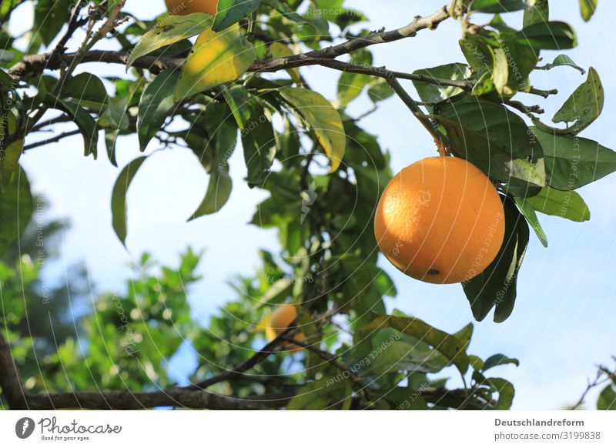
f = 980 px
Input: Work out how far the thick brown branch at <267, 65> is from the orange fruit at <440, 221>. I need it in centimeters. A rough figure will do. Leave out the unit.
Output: 15
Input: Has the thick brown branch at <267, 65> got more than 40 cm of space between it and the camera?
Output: Yes
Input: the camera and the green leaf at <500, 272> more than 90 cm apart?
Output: No
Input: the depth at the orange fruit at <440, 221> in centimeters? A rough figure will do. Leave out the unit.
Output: 56
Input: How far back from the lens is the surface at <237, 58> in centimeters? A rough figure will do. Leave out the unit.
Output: 59
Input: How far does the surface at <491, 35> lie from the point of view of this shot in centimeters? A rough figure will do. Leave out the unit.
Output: 54
